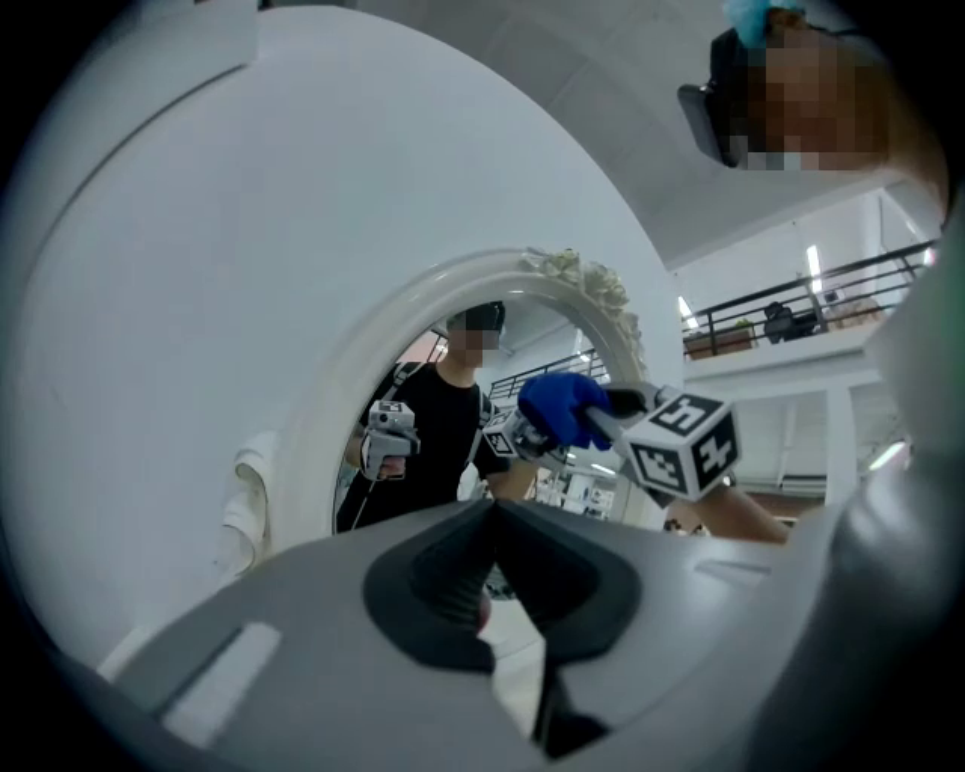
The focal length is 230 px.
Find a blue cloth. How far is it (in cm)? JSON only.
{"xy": [554, 400], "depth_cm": 28.3}
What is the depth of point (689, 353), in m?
2.28
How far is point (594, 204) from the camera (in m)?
0.47
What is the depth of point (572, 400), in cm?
27.8
